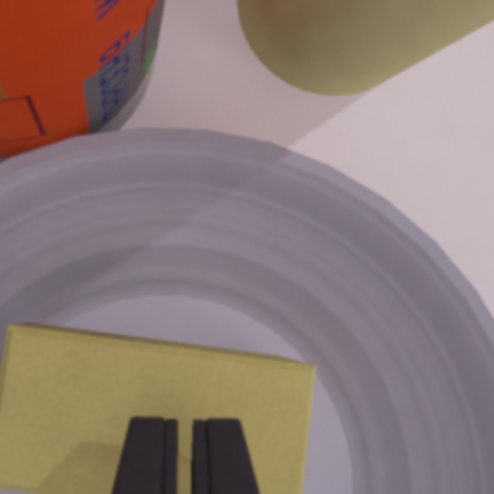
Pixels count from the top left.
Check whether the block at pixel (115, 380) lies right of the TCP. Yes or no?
No
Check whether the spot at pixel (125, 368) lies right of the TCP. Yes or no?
No
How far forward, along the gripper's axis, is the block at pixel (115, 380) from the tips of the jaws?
0.4 inches
